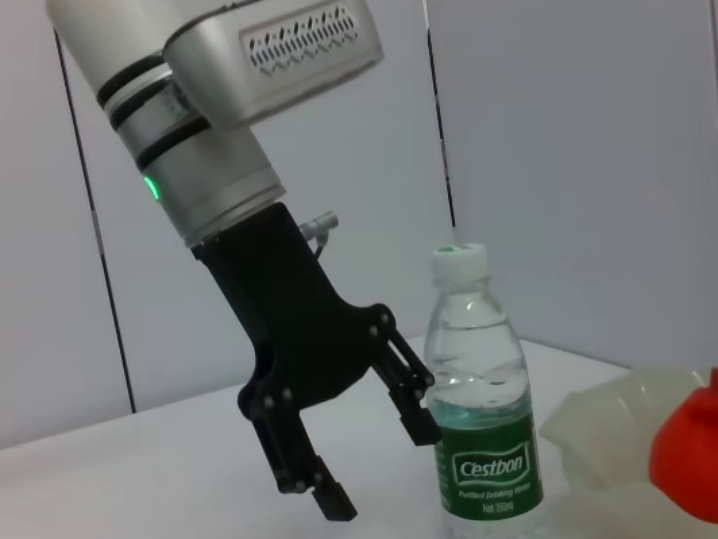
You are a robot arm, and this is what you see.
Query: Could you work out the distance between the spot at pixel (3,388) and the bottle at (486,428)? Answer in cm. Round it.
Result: Straight line: 57 cm.
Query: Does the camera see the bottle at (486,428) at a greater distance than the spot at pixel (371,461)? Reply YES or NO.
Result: NO
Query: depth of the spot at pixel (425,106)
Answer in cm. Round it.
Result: Close to 96 cm.
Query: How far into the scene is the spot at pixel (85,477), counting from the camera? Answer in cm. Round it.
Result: The depth is 71 cm.
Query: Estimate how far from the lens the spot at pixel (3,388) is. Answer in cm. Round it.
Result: Maybe 83 cm.
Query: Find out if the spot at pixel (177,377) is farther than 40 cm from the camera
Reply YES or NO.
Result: YES
